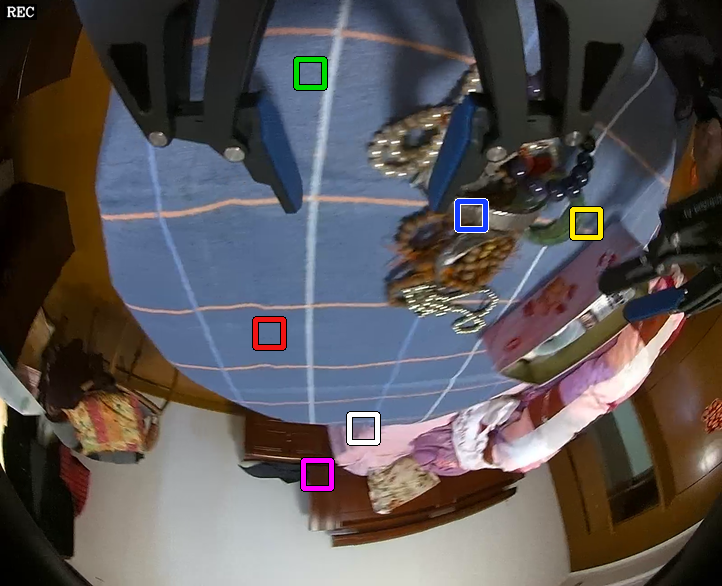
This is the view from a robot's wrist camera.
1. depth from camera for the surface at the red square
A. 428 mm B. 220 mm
B.
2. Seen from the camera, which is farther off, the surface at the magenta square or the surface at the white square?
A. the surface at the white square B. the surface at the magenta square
B.
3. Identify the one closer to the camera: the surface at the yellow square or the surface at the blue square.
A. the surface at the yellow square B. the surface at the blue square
B.
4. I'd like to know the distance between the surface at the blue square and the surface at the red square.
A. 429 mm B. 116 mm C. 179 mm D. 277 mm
C.
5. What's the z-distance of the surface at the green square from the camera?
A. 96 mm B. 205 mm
A.
